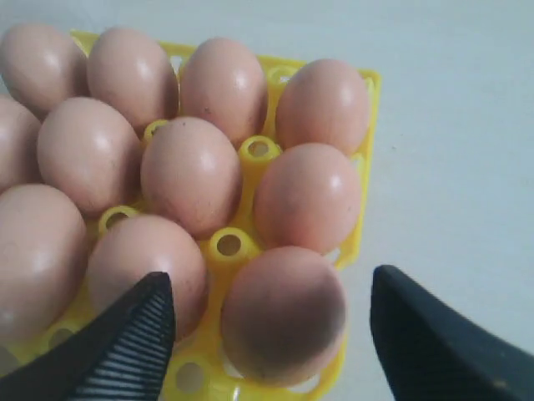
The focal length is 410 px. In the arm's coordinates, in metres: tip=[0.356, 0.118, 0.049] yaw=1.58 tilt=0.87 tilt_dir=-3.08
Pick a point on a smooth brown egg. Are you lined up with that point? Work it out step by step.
Smooth brown egg: at (284, 314)
Where the gripper would land if lowered straight down: (271, 304)
Offset right in the picture ≈ 0.004 m
Offset up in the picture ≈ -0.003 m
Picture right, in the arm's axes = (cos(yaw), sin(yaw)) = (cos(1.58), sin(1.58)) = (-0.009, 1.000)
Picture up, in the arm's axes = (-sin(yaw), cos(yaw)) = (-1.000, -0.009)
Move = offset right × picture right + offset up × picture up = 0.004 × (-0.009, 1.000) + (-0.003) × (-1.000, -0.009) = (0.003, 0.004) m
New position = tip + move = (0.356, 0.118) + (0.003, 0.004) = (0.359, 0.122) m
Distance to move = √(0.003² + 0.004²) = 0.005 m
Lined up (within 0.02 m)? 0.005 < 0.02, so yes
